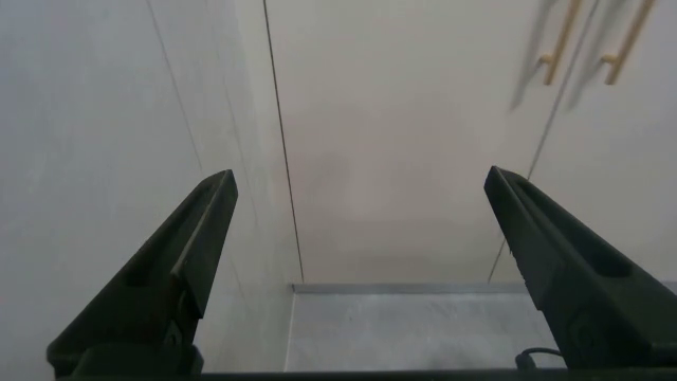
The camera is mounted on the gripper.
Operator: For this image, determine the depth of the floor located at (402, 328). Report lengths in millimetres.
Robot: It's about 775 millimetres away.
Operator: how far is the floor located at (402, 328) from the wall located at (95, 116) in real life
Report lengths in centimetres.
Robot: Roughly 74.1 centimetres.
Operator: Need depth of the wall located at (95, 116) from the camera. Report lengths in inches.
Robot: 6.9 inches from the camera.
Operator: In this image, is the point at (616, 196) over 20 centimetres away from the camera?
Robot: yes
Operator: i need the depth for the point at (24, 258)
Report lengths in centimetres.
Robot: The depth is 14.0 centimetres.
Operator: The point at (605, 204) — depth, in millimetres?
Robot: The camera is 599 millimetres from the point at (605, 204).
